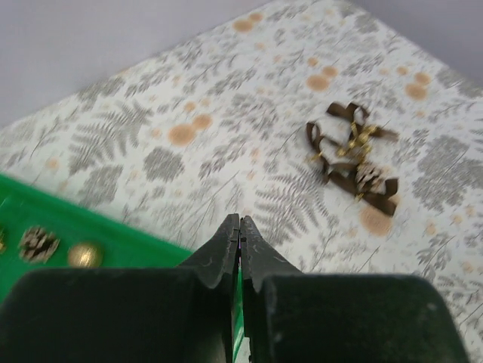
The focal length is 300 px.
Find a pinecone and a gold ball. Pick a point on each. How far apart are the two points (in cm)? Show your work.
Pinecone: at (38, 242), depth ≈ 33.9 cm
Gold ball: at (85, 255), depth ≈ 33.6 cm
Offset across the image ≈ 5.9 cm
Depth offset = 33.9 - 33.6 = 0.3 cm
Straight-line distance = √(offset across the image² + depth offset²) = √(5.9² + 0.3²) = 5.9 cm
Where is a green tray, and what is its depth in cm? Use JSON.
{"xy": [45, 215], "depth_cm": 38.3}
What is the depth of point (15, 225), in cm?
37.7
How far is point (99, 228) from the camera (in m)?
0.344
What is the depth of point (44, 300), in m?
0.033
